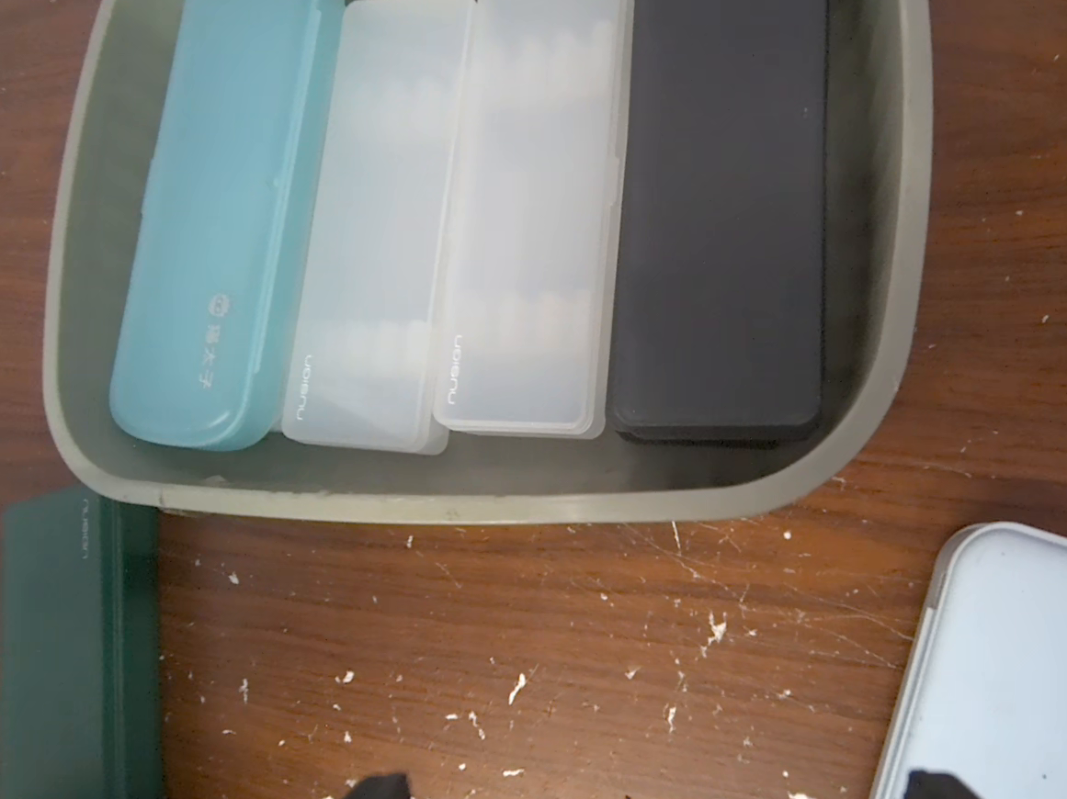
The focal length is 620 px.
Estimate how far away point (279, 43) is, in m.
0.282
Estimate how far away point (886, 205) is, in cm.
19.3
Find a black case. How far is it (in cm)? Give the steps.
Pixel: (716, 353)
Edge pixels: (625, 172), (824, 175)
Size in pixels = sqrt((824 - 625)^2 + (175 - 172)^2) = 199 px
Physical size ≈ 7.0 cm
Depth = focal length * physical size / size in pixels = 620 * 7.0 / 199 = 21.8 cm
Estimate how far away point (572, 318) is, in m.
0.249
